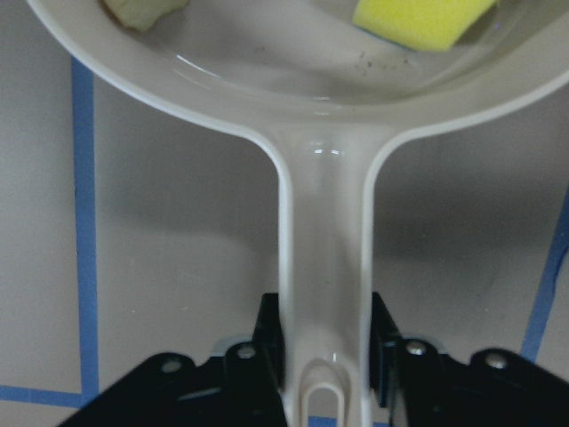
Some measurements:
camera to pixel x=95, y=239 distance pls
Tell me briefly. The distance from the camera to pixel x=95, y=239 is 20.8 cm.
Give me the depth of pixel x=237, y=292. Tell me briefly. The distance from the camera to pixel x=237, y=292 is 21.6 cm.
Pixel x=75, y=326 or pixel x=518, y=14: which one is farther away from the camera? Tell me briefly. When pixel x=75, y=326 and pixel x=518, y=14 are compared by camera distance, the farther is pixel x=75, y=326.
